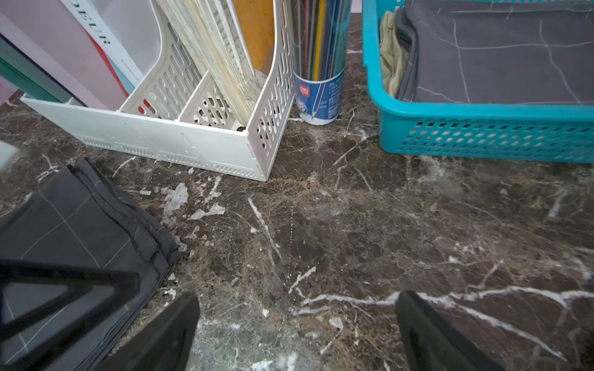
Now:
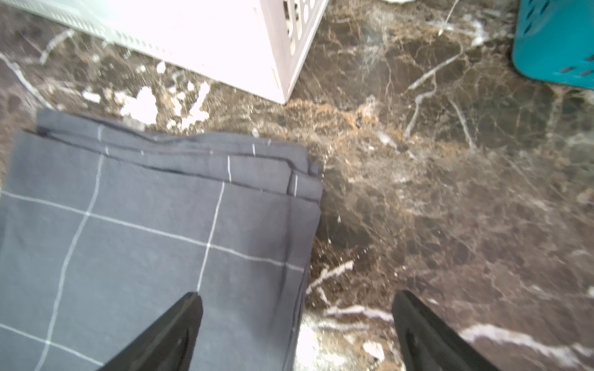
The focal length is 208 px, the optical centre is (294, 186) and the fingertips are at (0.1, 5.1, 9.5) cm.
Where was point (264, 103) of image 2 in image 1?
[254, 182]
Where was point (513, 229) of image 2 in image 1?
[401, 231]
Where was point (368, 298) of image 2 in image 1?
[327, 288]
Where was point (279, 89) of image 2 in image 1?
[262, 174]
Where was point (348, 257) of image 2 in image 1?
[312, 265]
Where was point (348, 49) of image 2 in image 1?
[298, 149]
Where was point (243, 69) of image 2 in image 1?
[241, 166]
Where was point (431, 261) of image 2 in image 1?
[360, 258]
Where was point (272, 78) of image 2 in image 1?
[257, 169]
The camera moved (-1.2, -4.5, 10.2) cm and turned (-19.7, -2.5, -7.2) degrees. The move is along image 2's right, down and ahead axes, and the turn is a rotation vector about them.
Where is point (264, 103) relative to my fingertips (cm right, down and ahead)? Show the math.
Match in image 1: (254, 182)
Lens distortion: small
Corrected for the turn = (254, 182) rotated by (19.7, 2.5, 7.2) degrees = (266, 103)
Shift in x = 266 - 264 = 2 px, too small to triangulate
Estimated depth ≈ 16.7 cm
Right of the camera ≈ -2.4 cm
Down from the camera ≈ -6.2 cm
Offset = (right, down, depth) - fingertips = (-2.4, -6.2, 16.7) - (0.1, 5.1, 9.5) = (-2.5, -11.3, 7.2) cm
Would closing now pinch that exact spot? no
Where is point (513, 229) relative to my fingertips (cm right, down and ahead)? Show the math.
Match in image 1: (401, 231)
Lens distortion: small
Corrected for the turn = (401, 231) rotated by (19.7, 2.5, 7.2) degrees = (408, 173)
Shift in x = 408 - 513 = -105 px
Pixels from centre = 408 - 294 = 114 px
Depth = (focal length × move right - pixels from centre × move ahead) / shift = (208 × (-1.2) - 114 × 10.2) / (-105) = (-249.6 - 1162.8) / (-105) = -1412.4 / (-105) = 13.5 cm
Right of the camera ≈ 14.2 cm
Down from the camera ≈ 2.6 cm
Offset = (right, down, depth) - fingertips = (14.2, 2.6, 13.5) - (0.1, 5.1, 9.5) = (14.1, -2.5, 4.0) cm
Would closing now pinch that exact spot? no
